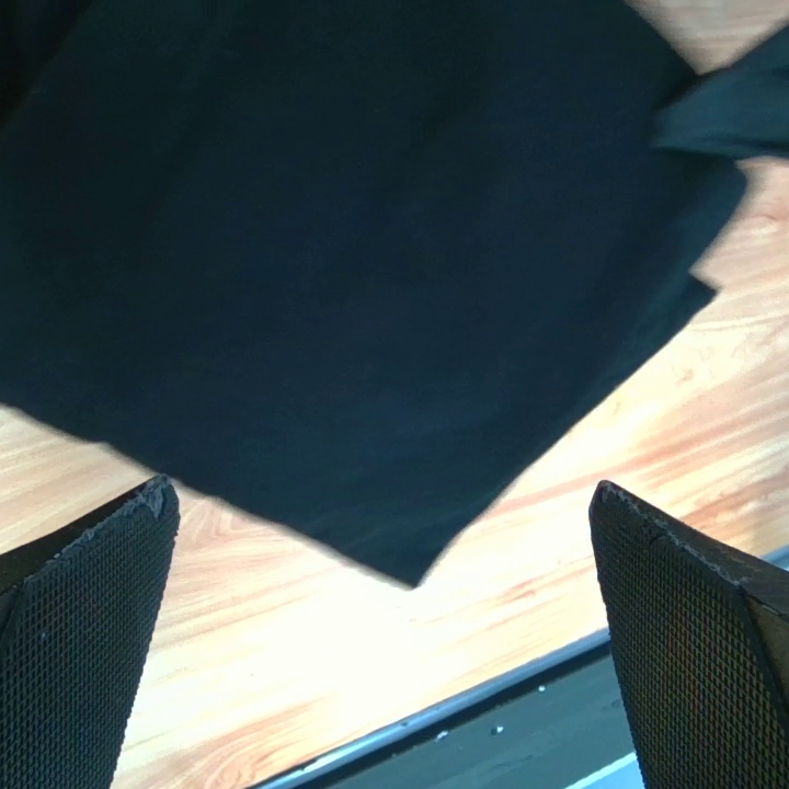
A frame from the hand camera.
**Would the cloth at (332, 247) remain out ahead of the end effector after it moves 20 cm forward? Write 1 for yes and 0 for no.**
0

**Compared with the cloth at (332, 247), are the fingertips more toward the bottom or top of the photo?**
bottom

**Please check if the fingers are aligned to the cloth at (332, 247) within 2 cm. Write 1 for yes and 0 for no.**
0

